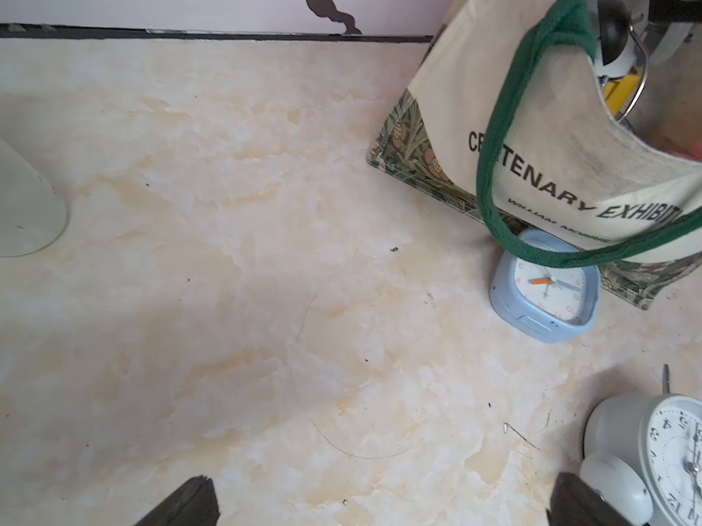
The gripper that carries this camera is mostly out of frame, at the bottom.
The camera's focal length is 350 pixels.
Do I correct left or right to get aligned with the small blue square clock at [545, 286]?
right
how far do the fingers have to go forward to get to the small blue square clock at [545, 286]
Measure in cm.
around 23.7 cm
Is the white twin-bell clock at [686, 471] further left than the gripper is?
no
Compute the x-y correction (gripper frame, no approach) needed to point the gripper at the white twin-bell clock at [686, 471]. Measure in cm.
right by 23.9 cm, down by 14.6 cm
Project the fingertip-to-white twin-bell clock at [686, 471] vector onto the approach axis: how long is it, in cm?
around 12.3 cm
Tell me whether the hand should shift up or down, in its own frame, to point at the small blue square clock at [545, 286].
down
